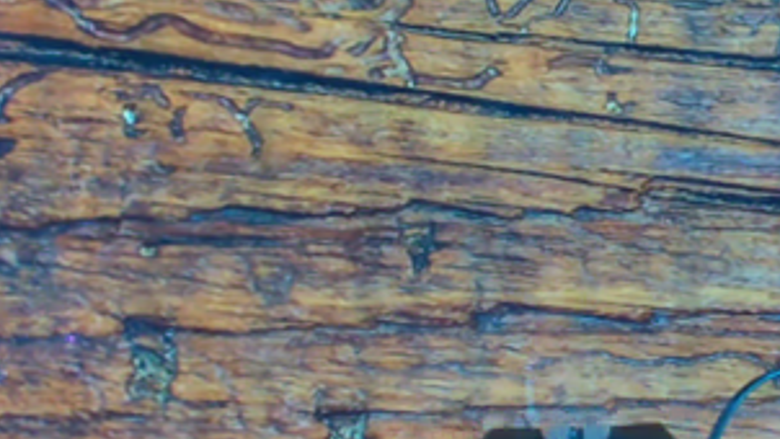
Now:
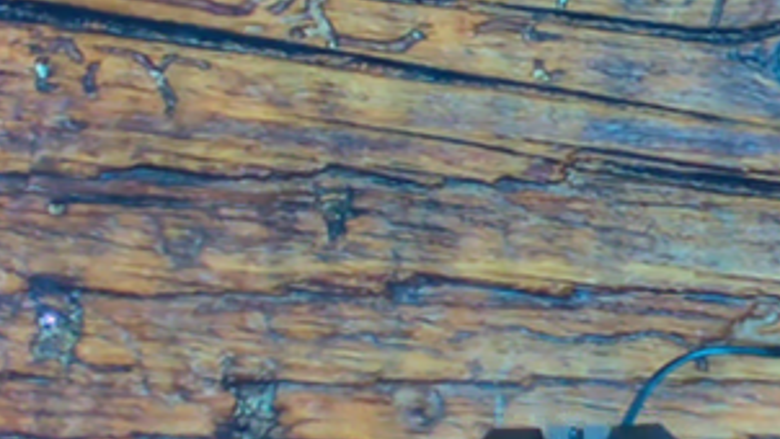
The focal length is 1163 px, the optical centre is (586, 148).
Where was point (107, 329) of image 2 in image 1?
[201, 366]
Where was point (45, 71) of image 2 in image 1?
[132, 117]
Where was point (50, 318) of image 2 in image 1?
[145, 358]
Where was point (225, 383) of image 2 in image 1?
[318, 415]
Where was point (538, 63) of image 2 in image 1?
[611, 95]
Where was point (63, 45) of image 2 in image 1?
[149, 91]
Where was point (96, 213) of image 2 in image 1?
[188, 253]
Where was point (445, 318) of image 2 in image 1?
[529, 346]
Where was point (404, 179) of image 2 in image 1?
[484, 212]
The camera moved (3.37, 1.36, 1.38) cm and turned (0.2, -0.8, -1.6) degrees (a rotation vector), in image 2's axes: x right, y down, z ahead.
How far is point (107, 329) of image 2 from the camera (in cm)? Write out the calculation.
Match in image 1: (201, 366)
Lens distortion: small
Corrected for the turn = (201, 366) rotated by (-0.2, 0.8, 1.6) degrees = (213, 359)
Parallax in x = 213 - 107 = 106 px
Pixels from centre = 213 - 586 = -373 px
Depth = (focal length * move right - pixels from centre * move ahead) / parallax = (1163 * 3.37 - (-373) * 1.38) / 106 = (3919.31 - (-514.74)) / 106 = 4434.05 / 106 = 41.8 cm
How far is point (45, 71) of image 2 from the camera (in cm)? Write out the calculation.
Match in image 1: (132, 117)
Lens distortion: small
Corrected for the turn = (132, 117) rotated by (-0.2, 0.8, 1.6) degrees = (152, 109)
Parallax in x = 152 - 45 = 107 px
Pixels from centre = 152 - 586 = -434 px
Depth = (focal length * move right - pixels from centre * move ahead) / parallax = (1163 * 3.37 - (-434) * 1.38) / 107 = (3919.31 - (-598.92)) / 107 = 4518.23 / 107 = 42.2 cm
